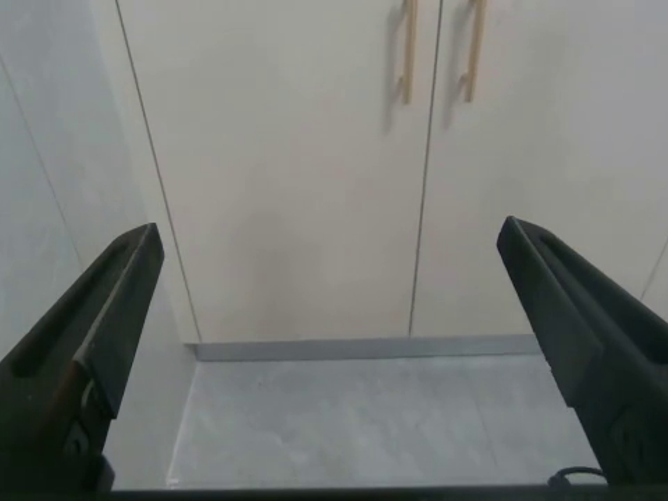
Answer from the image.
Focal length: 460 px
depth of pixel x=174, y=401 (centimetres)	78.1
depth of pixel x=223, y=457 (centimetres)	77.1
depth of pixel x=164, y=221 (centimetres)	68.3
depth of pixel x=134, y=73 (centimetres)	56.6
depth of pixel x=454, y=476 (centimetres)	76.2
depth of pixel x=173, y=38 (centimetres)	54.6
